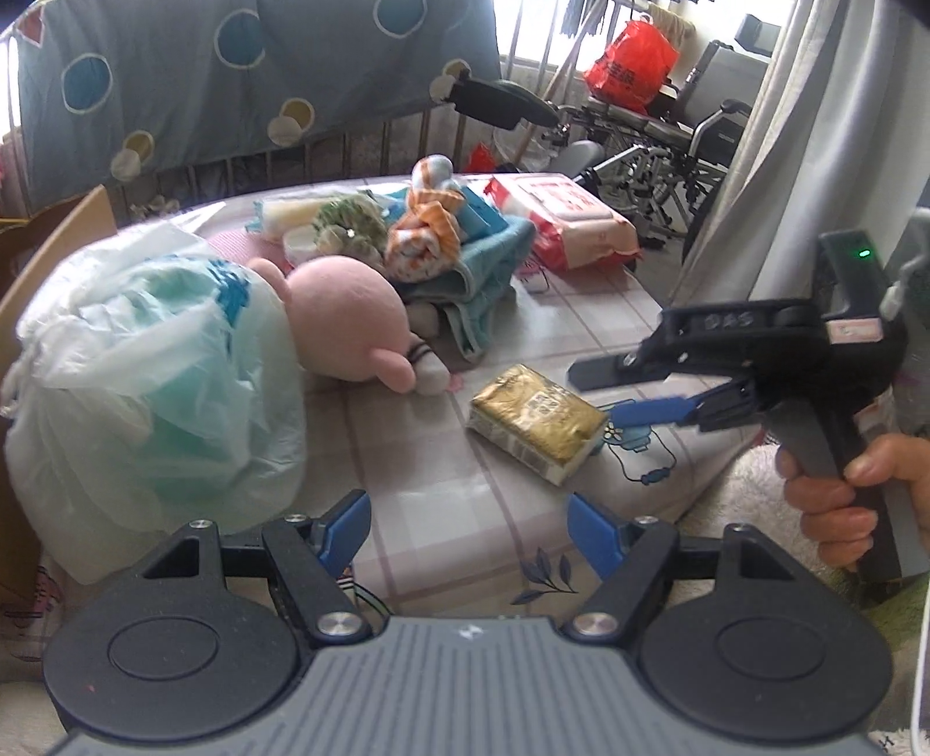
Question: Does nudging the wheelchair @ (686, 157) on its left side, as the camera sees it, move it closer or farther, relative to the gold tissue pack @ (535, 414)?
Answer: farther

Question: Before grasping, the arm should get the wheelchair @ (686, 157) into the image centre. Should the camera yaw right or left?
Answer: right

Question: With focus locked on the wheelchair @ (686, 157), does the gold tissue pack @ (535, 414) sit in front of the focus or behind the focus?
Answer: in front of the focus

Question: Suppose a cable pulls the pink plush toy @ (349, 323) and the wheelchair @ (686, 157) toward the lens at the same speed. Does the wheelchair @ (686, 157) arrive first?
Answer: no

